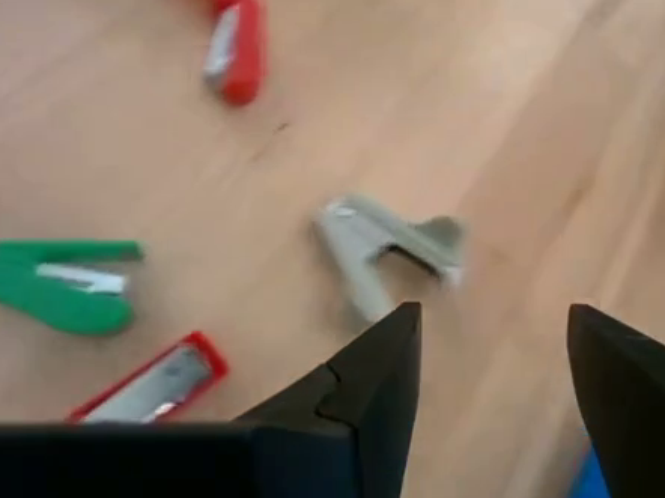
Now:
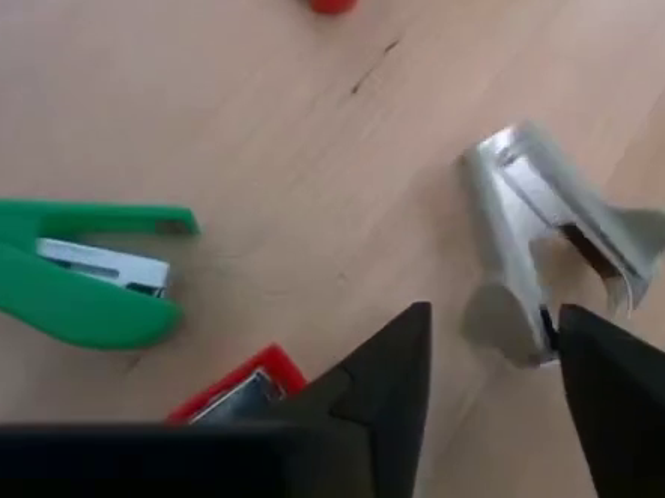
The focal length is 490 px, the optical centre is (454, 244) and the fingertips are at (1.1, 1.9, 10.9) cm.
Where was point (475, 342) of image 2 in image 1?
[335, 327]
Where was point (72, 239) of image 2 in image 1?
[61, 264]
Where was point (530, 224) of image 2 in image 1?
[364, 251]
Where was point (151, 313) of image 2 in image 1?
[113, 310]
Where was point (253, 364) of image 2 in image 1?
[183, 343]
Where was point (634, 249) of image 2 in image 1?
[439, 249]
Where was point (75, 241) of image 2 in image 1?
[63, 264]
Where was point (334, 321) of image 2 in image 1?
[242, 315]
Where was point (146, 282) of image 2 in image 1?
[110, 290]
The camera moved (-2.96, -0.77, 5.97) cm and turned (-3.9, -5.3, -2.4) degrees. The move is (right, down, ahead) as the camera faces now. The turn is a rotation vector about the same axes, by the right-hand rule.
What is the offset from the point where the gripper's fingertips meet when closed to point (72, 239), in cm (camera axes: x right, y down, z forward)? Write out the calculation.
In image 1: (61, 264)
Lens distortion: too large to triangulate
Depth by eye ≈ 9.4 cm
Right of the camera = (x - centre x) × depth / focal length = (72 - 454) × 9.4 / 490 = -7.3 cm
Down from the camera = (y - centre y) × depth / focal length = (239 - 244) × 9.4 / 490 = -0.1 cm
From the fingertips = (right, down, depth) - fingertips = (-7.3, -0.1, 9.4) - (1.1, 1.9, 10.9) = (-8.4, -2.0, -1.5) cm
Between the fingers? no
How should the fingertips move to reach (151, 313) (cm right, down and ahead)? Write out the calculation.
In image 1: (113, 310)
Lens distortion: small
Corrected for the turn = (113, 310) rotated by (3.9, 5.3, 2.4) degrees = (176, 261)
Disparity in y = 261 - 313 = -52 px
Pixels from centre = 261 - 244 = 17 px
Depth = (focal length × move down - pixels from centre × move ahead) / disparity = (490 × (-0.77) - 17 × 5.97) / (-52) = (-377.3 - 101.49) / (-52) = -478.79 / (-52) = 9.2 cm
Right of the camera = (x - centre x) × depth / focal length = (151 - 454) × 9.2 / 490 = -5.7 cm
Down from the camera = (y - centre y) × depth / focal length = (313 - 244) × 9.2 / 490 = 1.3 cm
From the fingertips = (right, down, depth) - fingertips = (-5.7, 1.3, 9.2) - (1.1, 1.9, 10.9) = (-6.8, -0.6, -1.7) cm
Between the fingers? no
